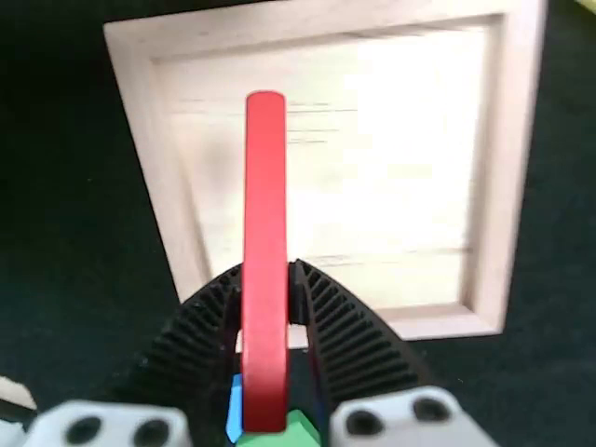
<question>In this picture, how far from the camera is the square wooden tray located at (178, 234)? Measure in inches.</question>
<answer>5.9 inches</answer>
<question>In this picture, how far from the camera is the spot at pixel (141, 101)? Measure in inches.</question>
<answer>5.0 inches</answer>
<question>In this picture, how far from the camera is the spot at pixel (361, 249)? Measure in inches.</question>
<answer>6.1 inches</answer>
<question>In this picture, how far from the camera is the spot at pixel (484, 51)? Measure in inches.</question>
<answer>4.9 inches</answer>
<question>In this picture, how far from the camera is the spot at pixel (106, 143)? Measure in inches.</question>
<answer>5.4 inches</answer>
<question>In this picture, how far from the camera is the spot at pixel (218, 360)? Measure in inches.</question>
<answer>3.6 inches</answer>
